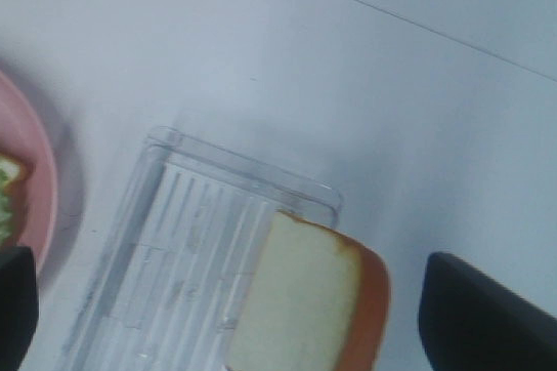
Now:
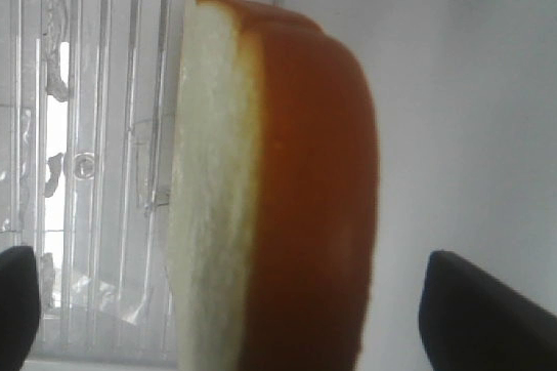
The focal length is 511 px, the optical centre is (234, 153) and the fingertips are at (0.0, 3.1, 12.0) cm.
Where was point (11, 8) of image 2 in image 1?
[182, 199]
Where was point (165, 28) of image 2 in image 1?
[257, 225]
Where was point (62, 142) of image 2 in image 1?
[185, 276]
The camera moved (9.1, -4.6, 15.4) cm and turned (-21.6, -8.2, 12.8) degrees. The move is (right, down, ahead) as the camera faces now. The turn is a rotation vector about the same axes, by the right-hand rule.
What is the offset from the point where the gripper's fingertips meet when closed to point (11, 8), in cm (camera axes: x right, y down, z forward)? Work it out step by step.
Same point in image 1: (182, 199)
Lens distortion: small
With the camera's turn undone = (182, 199) rotated by (21.6, 8.2, -12.8) degrees = (245, 6)
Shift in x = 245 − 11 = 234 px
Pixels from centre = 245 − 234 = 11 px
Depth = (focal length × move right − pixels from centre × move ahead) / shift = (511 × 9.1 − 11 × 15.4) / 234 = (4650.1 − 169.4) / 234 = 4480.7 / 234 = 19.1 cm
Right of the camera = (x − centre x) × depth / focal length = (11 − 234) × 19.1 / 511 = -8.3 cm
Down from the camera = (y − centre y) × depth / focal length = (8 − 153) × 19.1 / 511 = -5.4 cm
Offset = (right, down, depth) − fingertips = (-8.3, -5.4, 19.1) − (0.0, 3.1, 12.0) = (-8.3, -8.5, 7.1) cm
Between the fingers? no
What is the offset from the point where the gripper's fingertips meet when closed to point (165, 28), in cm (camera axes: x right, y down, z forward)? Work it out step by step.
Same point in image 1: (257, 225)
Lens distortion: small
With the camera's turn undone = (257, 225) rotated by (21.6, 8.2, -12.8) degrees = (327, 15)
Shift in x = 327 − 165 = 162 px
Pixels from centre = 327 − 234 = 93 px
Depth = (focal length × move right − pixels from centre × move ahead) / shift = (511 × 9.1 − 93 × 15.4) / 162 = (4650.1 − 1432.2) / 162 = 3217.9 / 162 = 19.9 cm
Right of the camera = (x − centre x) × depth / focal length = (165 − 234) × 19.9 / 511 = -2.7 cm
Down from the camera = (y − centre y) × depth / focal length = (28 − 153) × 19.9 / 511 = -4.9 cm
Offset = (right, down, depth) − fingertips = (-2.7, -4.9, 19.9) − (0.0, 3.1, 12.0) = (-2.7, -8.0, 7.9) cm
Between the fingers? no
